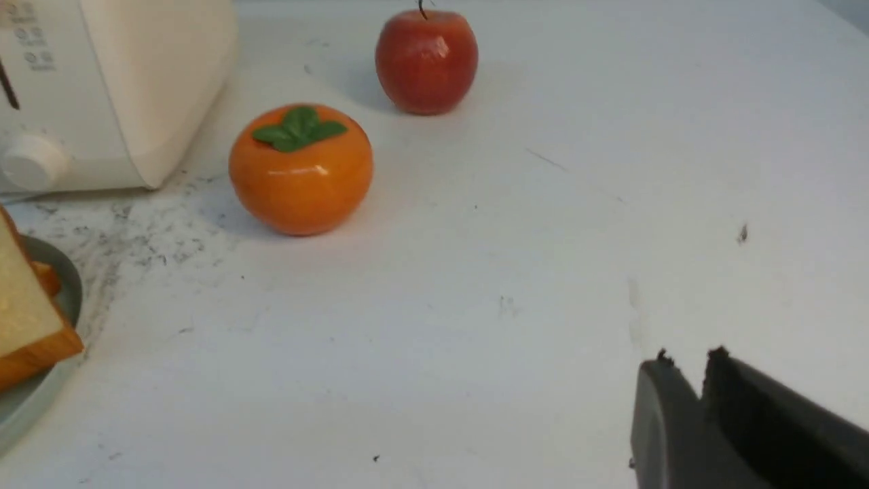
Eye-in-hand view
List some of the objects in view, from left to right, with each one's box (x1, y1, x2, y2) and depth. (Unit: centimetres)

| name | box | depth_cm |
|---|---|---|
| white toaster | [0, 0, 238, 199] | 33.3 |
| bread slice | [0, 206, 84, 391] | 25.9 |
| gray plate | [0, 236, 83, 455] | 25.4 |
| orange persimmon | [229, 104, 373, 236] | 32.9 |
| red apple | [375, 4, 478, 115] | 43.5 |

